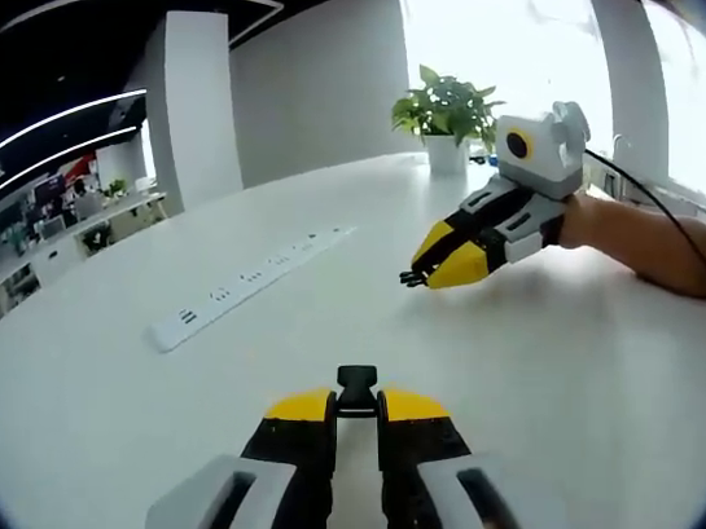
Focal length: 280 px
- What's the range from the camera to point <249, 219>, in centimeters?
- about 51.2 cm
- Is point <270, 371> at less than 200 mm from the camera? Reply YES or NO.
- YES
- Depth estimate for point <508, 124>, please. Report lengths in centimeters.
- about 18.0 cm
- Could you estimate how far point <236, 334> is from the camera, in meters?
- about 0.205 m
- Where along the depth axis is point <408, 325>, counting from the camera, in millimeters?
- about 202 mm
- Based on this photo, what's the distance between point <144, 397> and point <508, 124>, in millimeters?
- about 354 mm
